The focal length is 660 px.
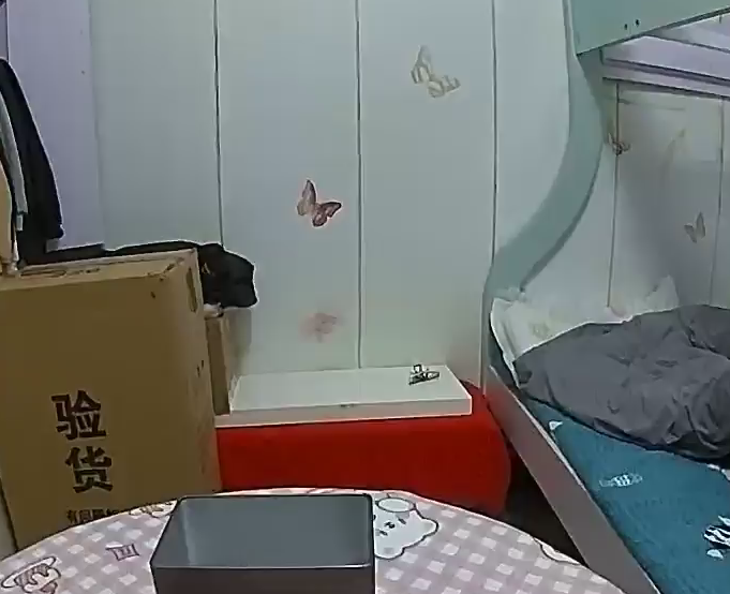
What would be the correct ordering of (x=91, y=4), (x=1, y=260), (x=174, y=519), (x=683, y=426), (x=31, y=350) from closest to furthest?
(x=174, y=519) → (x=31, y=350) → (x=683, y=426) → (x=1, y=260) → (x=91, y=4)

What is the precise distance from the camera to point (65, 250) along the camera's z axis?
1.731 meters

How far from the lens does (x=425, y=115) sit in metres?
1.865

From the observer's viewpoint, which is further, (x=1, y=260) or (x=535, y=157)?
(x=535, y=157)

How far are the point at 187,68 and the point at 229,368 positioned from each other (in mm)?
879

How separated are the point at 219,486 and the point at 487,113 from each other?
127.7cm

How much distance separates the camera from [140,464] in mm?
1248

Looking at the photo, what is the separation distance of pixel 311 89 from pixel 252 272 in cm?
55.2

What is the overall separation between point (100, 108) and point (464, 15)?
1077 millimetres

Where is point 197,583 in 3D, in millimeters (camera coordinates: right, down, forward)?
(-103, 176, 373)

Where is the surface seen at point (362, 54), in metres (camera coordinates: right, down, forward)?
(0.006, -0.700, 1.815)

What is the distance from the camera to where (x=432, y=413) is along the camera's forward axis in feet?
5.532

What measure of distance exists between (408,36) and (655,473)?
1.323m

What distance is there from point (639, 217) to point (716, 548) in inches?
49.45

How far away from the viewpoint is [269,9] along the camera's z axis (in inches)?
69.44

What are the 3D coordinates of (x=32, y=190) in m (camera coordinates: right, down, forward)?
(-0.845, -0.308, 1.559)

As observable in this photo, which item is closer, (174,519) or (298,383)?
(174,519)

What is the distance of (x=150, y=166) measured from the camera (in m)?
1.812

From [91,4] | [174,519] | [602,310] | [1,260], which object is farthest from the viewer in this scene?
[602,310]

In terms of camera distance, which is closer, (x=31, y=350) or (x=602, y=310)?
(x=31, y=350)

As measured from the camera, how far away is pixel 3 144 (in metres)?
1.425

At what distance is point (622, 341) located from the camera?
166.0 cm

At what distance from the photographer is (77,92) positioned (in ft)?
5.488
